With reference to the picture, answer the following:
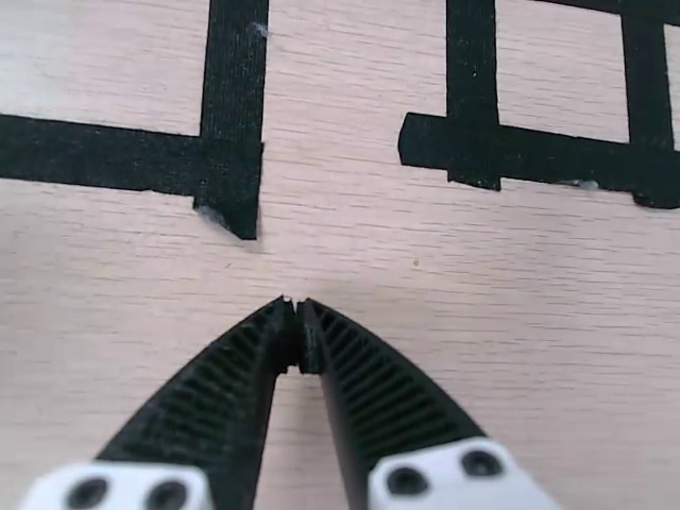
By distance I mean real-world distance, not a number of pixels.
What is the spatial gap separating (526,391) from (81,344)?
0.427ft

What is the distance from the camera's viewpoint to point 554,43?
0.17 meters

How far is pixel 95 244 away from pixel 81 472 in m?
0.07

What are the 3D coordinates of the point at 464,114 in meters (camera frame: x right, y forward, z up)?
(0.044, 0.162, 0.045)

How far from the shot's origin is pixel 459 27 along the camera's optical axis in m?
0.17

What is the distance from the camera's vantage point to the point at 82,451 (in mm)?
126

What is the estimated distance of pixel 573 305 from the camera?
157mm

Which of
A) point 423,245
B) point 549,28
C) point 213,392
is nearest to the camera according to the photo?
point 213,392

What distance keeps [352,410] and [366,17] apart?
12.9 centimetres

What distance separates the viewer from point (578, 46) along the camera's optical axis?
0.572 ft

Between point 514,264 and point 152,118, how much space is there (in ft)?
0.40

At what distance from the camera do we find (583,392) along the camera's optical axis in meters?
0.15

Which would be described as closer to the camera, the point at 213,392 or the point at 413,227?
the point at 213,392

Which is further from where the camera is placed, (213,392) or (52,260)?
(52,260)

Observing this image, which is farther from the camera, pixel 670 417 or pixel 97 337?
pixel 670 417

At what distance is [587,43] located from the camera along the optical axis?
0.575ft

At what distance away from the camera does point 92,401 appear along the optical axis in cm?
12.9

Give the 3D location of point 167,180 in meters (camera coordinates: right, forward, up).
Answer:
(-0.049, 0.142, 0.020)

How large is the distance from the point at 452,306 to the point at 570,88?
0.09 m

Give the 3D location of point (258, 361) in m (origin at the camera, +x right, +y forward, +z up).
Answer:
(-0.016, 0.103, -0.024)

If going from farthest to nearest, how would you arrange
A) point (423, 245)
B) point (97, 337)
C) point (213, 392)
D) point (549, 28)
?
point (549, 28)
point (423, 245)
point (97, 337)
point (213, 392)

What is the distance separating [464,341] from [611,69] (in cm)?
11.4

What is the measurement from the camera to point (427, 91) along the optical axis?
16.1 centimetres
